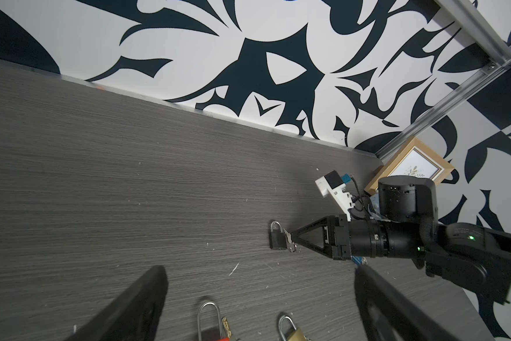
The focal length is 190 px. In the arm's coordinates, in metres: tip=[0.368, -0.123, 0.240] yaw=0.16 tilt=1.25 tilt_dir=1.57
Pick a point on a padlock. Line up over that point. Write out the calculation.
Padlock: at (277, 237)
Going straight down, the gripper lands at: (180, 331)
Error right in the image ≈ 0.143 m
Error up in the image ≈ 0.134 m
Image right, in the arm's axes = (cos(yaw), sin(yaw)) = (cos(0.16), sin(0.16)) = (0.987, 0.159)
Image up, in the arm's axes = (-sin(yaw), cos(yaw)) = (-0.159, 0.987)
Move = error right × image right + error up × image up = 0.143 × (0.987, 0.159) + 0.134 × (-0.159, 0.987) = (0.120, 0.155) m
Target = tip + move = (0.368, -0.123) + (0.120, 0.155) = (0.488, 0.032) m
Length of the move = √(0.120² + 0.155²) = 0.196 m
Lined up before moving (within 0.02 m)? 0.196 ≥ 0.02, so no
